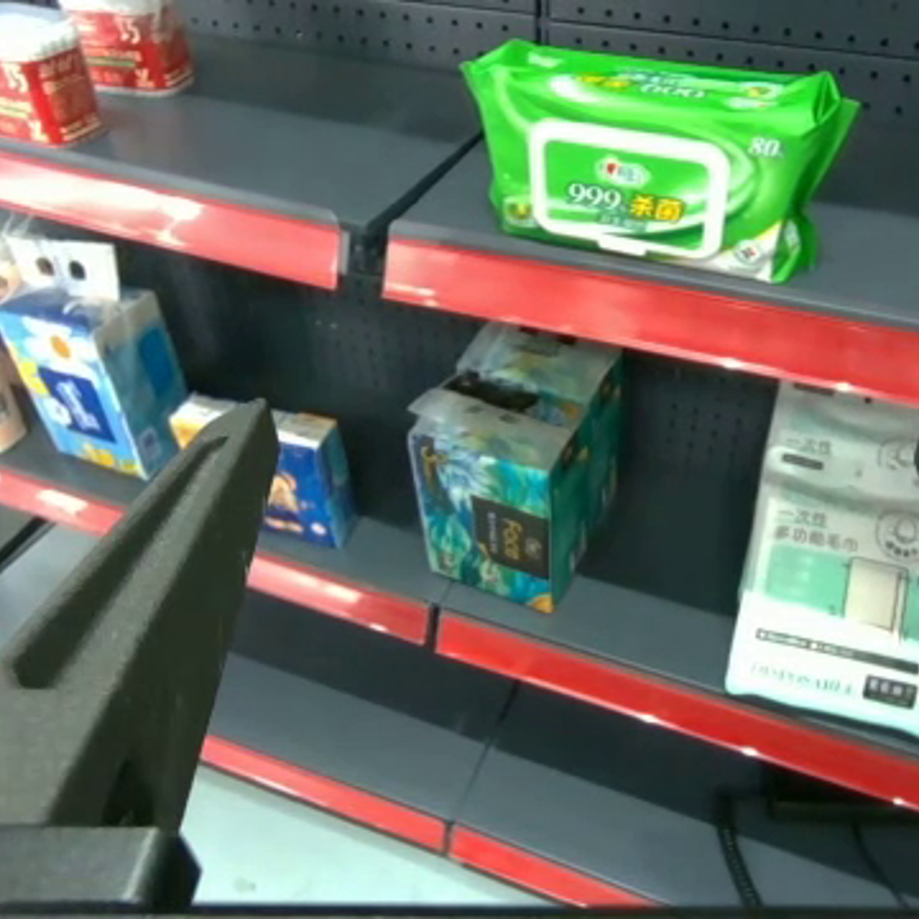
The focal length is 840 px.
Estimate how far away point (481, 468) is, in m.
0.691
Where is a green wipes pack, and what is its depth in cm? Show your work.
Pixel: (657, 154)
Edges: (486, 145), (821, 180)
Size in pixels = √((821 − 486)² + (180 − 145)²) = 337 px
Real size ≈ 18.9 cm
Distance from the camera = focal length × real size / size in pixels = 840 × 18.9 / 337 = 47.1 cm
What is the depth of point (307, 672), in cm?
111.7
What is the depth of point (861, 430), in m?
0.793
